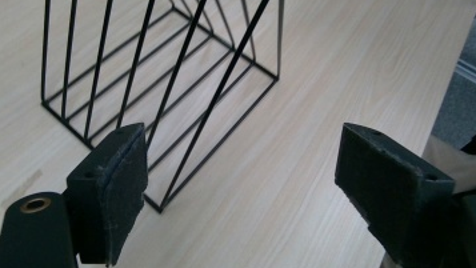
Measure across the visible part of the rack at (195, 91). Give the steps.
Actual size ~ 24.1 cm
Edges: (42, 81), (267, 91)
Size in the image = sqrt((267 - 42)**2 + (91 - 81)**2) = 225 px
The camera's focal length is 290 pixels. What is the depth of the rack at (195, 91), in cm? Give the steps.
Depth = focal length * actual size / size in the image = 290 * 24.1 / 225 = 31.1 cm
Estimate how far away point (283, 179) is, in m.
0.281
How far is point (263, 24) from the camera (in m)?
0.370
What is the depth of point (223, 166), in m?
0.280
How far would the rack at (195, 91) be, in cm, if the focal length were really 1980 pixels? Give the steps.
Depth = focal length * actual size / size in the image = 1980 * 24.1 / 225 = 212.1 cm
